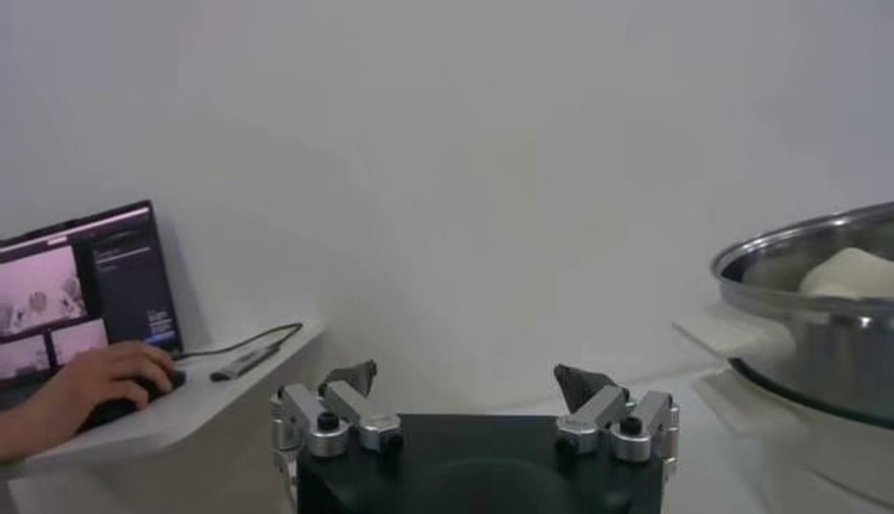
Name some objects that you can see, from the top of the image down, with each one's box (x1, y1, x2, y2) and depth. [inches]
1. black laptop: [0, 201, 183, 409], 29.6 in
2. silver metal pot: [712, 203, 894, 429], 10.2 in

